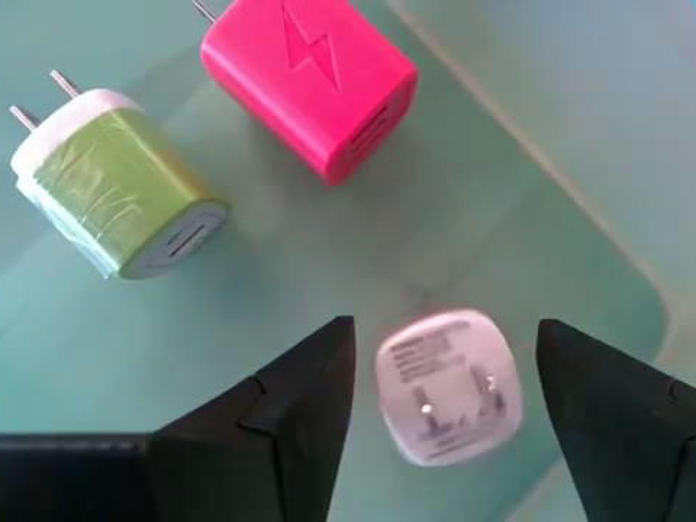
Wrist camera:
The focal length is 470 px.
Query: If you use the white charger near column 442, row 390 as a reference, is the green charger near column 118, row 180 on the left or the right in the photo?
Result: Left.
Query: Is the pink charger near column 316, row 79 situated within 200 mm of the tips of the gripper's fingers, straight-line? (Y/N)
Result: Y.
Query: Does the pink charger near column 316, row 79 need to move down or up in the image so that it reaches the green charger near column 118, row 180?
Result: Down.
